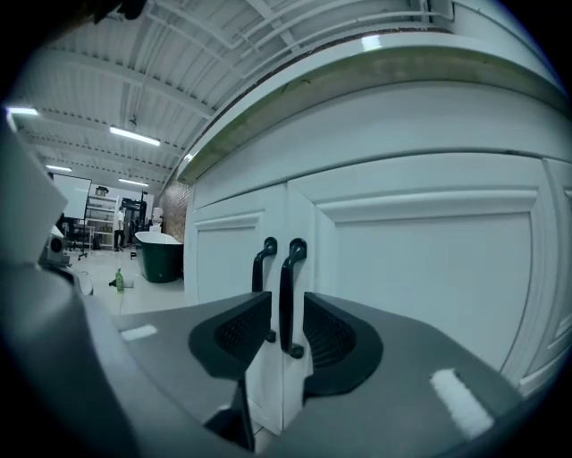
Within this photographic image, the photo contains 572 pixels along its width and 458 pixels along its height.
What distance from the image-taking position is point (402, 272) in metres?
0.072

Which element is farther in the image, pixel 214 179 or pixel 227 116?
pixel 214 179

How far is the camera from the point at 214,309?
6.1 cm

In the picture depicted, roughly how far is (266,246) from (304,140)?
0.382ft

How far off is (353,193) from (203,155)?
0.901ft

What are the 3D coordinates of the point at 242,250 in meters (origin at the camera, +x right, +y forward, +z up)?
(-0.057, 0.168, -0.029)

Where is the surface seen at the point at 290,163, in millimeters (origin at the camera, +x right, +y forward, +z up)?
(3, 135, 68)

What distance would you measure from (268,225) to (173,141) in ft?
13.513

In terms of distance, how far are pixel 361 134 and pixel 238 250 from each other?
18.7 cm

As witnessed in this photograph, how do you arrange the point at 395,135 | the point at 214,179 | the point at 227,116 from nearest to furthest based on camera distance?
1. the point at 395,135
2. the point at 227,116
3. the point at 214,179

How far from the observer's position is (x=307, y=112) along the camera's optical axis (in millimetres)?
125

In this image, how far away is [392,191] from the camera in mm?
80

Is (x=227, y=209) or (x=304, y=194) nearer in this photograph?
(x=304, y=194)

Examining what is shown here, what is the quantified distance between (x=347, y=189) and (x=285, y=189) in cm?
6.2

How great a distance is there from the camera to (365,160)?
0.094m

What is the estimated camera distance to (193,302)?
0.270 metres

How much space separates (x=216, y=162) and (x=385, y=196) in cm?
28.8

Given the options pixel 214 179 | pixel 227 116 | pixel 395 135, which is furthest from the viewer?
pixel 214 179

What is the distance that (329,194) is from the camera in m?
0.108

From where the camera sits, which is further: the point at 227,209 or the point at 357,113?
the point at 227,209

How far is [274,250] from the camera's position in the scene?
133 mm

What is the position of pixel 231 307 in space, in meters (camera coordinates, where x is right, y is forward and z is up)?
(-0.032, 0.068, -0.046)

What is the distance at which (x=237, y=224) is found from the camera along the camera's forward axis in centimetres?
17.9
